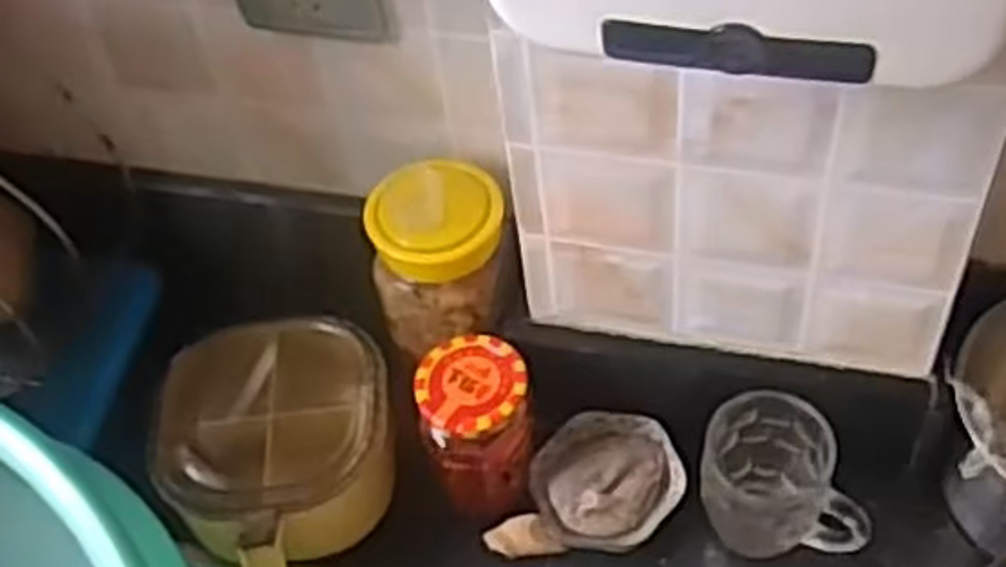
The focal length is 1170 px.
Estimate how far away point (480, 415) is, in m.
0.686
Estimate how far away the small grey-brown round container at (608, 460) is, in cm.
74.4
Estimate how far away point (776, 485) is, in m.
0.669
